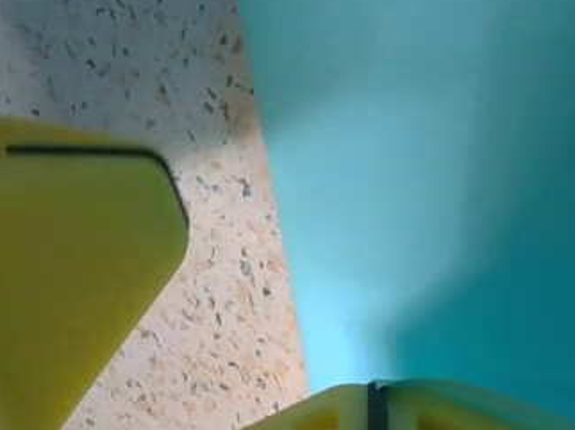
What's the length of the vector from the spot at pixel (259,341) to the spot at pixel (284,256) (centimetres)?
2.4
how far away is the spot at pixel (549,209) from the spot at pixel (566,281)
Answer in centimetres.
1.0
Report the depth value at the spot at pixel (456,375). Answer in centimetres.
10.9
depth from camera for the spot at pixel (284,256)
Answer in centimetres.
13.1
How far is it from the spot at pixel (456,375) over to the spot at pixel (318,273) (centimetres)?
3.0
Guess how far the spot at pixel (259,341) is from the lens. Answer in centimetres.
14.6
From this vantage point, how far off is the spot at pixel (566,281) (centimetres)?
9.1
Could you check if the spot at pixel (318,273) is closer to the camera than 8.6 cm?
No.
